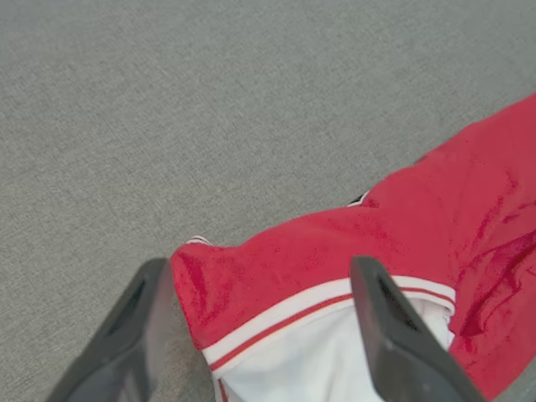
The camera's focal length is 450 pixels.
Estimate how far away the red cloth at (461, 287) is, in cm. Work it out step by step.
Physical size ~ 15.4 cm
Endpoints: (408, 167), (506, 387)
Size in pixels = sqrt((506 - 408)**2 + (387 - 167)**2) = 241 px
Depth = focal length * physical size / size in pixels = 450 * 15.4 / 241 = 28.8 cm
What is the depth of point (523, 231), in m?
0.31
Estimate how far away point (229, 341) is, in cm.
22.8
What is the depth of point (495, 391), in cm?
28.1
